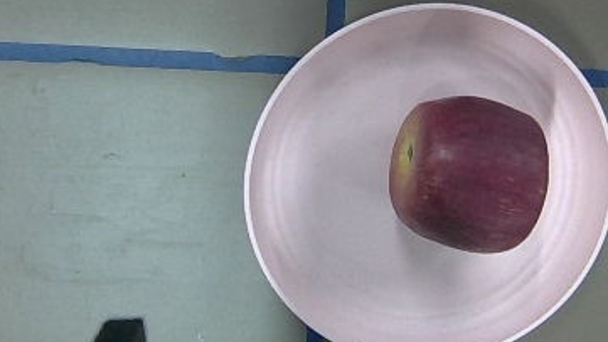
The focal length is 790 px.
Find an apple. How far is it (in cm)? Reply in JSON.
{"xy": [470, 154], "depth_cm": 35.6}
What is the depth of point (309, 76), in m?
0.407
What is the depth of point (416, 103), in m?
0.426
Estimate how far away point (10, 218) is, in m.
0.438
